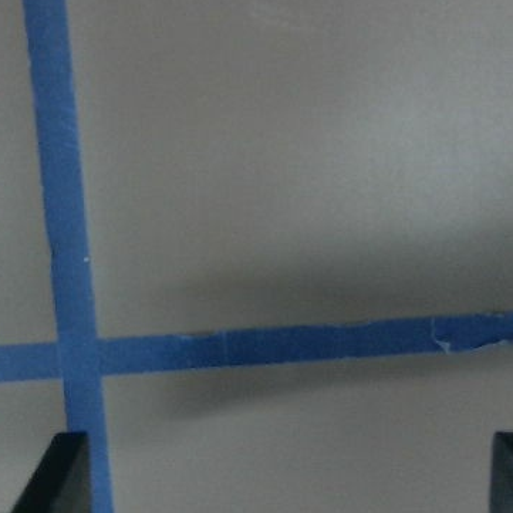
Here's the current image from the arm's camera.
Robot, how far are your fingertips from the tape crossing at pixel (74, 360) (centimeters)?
5.8 cm
